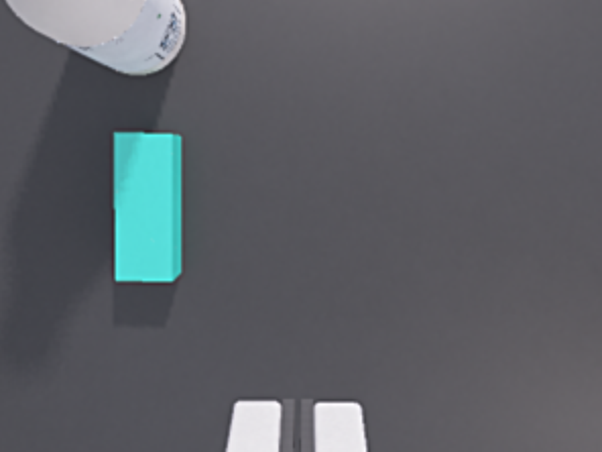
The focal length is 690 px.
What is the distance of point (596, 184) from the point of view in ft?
1.308

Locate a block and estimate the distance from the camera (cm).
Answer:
(147,206), 36.6 cm

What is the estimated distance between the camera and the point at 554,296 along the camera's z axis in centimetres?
40.5

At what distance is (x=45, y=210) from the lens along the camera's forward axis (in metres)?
0.396

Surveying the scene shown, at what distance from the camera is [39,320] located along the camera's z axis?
403 millimetres

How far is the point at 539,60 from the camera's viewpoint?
0.391 meters

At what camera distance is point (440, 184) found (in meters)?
0.398
